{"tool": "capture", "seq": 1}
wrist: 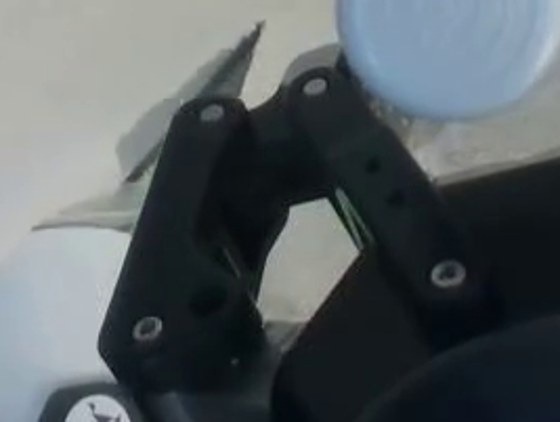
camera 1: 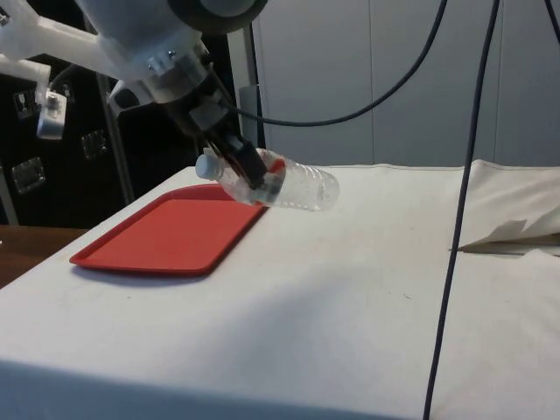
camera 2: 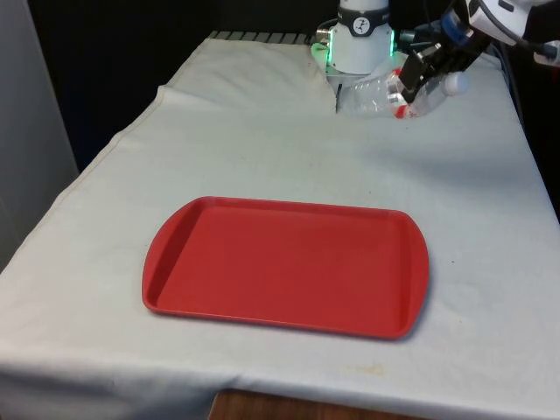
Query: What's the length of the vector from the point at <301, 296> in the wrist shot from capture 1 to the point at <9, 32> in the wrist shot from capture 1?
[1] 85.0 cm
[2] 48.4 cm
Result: 2
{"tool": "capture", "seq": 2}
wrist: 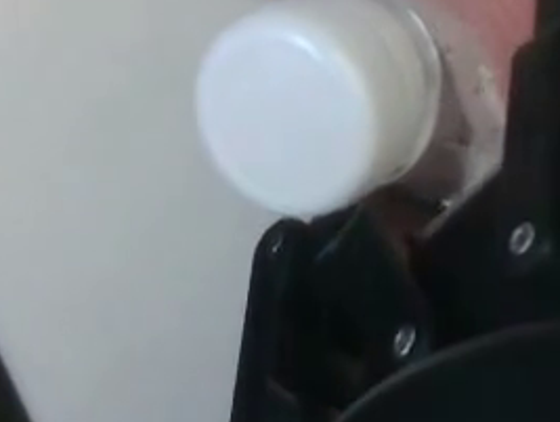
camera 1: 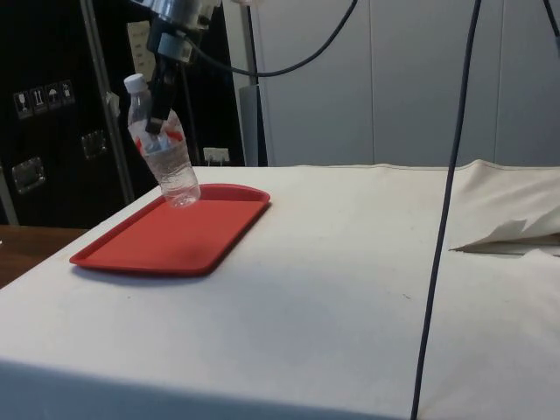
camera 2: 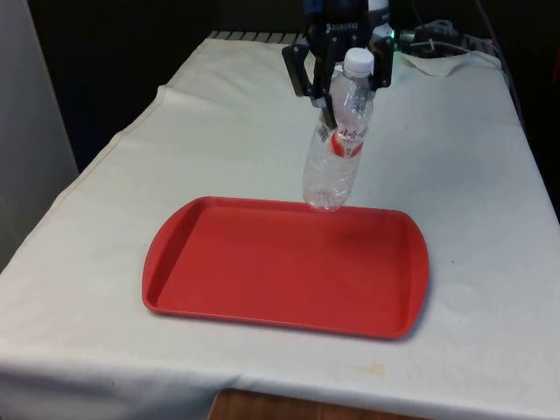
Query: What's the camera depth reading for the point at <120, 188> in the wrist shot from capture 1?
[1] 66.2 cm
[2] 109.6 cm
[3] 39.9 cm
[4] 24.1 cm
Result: 1
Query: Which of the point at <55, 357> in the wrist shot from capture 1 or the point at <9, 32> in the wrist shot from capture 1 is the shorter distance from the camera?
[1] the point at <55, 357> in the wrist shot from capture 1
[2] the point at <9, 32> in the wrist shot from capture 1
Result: 2
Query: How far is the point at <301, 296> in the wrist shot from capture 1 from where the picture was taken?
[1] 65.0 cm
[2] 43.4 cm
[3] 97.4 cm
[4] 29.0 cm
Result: 3
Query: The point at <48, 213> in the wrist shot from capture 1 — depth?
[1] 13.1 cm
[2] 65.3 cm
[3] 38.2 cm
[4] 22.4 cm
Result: 2
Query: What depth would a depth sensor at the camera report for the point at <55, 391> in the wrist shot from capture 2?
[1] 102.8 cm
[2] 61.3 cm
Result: 2
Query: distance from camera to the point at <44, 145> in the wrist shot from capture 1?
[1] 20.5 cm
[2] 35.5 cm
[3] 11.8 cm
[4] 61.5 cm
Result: 4
